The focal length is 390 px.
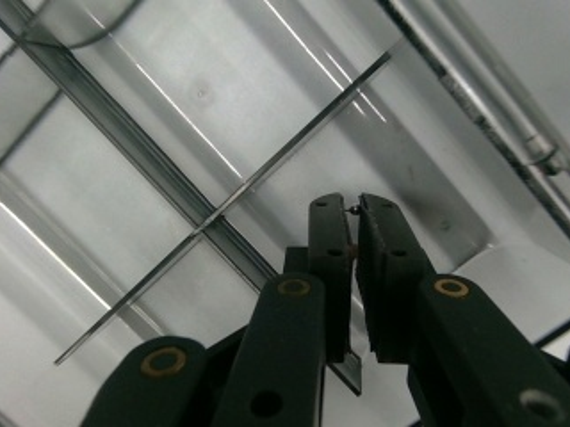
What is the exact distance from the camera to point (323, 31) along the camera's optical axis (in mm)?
102

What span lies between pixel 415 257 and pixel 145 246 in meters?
0.087

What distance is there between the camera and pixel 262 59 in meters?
0.106

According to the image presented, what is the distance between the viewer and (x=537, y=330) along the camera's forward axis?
0.376 ft

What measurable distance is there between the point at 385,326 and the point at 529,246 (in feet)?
0.207

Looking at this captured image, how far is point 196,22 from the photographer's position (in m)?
0.107

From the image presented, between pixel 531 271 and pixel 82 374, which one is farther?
pixel 82 374

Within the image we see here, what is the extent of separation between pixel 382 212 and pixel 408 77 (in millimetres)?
41

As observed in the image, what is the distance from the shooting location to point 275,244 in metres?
0.119

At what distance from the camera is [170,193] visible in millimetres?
120

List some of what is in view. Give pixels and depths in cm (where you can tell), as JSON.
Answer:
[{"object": "hinge", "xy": [537, 150], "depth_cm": 6.2}, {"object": "thin clear divider strip", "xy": [348, 362]}]

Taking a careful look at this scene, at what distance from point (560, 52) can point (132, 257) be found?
13.7 centimetres

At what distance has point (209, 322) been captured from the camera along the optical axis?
0.427 feet

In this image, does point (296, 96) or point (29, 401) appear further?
point (29, 401)

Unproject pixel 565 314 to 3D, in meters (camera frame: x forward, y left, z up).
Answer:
(0.112, -0.087, -0.031)

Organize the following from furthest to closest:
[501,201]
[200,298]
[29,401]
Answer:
[29,401] → [200,298] → [501,201]

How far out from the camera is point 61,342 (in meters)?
0.141

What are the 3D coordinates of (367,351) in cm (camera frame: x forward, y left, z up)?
(12.1, -2.6, -4.4)
